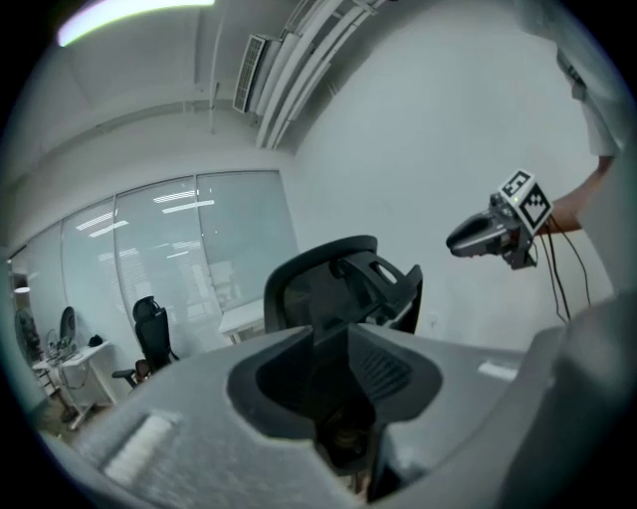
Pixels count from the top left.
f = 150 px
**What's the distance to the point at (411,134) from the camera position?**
~2.4 feet

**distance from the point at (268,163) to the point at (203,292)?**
~5.7 feet

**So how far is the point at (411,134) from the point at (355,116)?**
~1.9 feet

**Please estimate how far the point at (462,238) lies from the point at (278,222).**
~5.9 feet

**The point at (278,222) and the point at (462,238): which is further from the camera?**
The point at (278,222)

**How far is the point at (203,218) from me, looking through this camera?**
~4.3 feet

